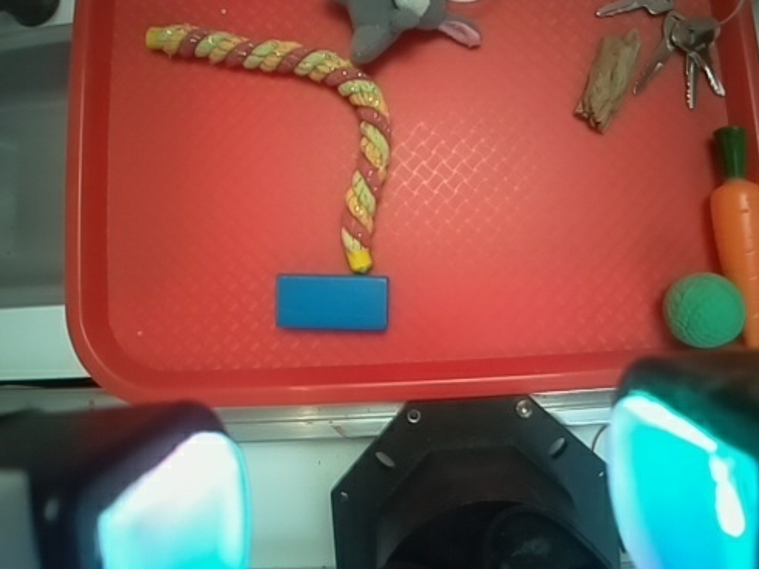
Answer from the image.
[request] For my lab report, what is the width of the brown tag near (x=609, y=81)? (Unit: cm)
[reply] 2.3 centimetres
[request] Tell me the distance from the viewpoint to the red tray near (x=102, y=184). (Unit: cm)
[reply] 29.7 centimetres
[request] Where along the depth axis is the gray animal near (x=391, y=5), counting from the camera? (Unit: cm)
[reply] 28.6 centimetres
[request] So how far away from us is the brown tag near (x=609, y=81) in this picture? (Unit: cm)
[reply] 28.9 centimetres
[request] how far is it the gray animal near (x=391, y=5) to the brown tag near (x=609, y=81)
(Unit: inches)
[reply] 5.2 inches
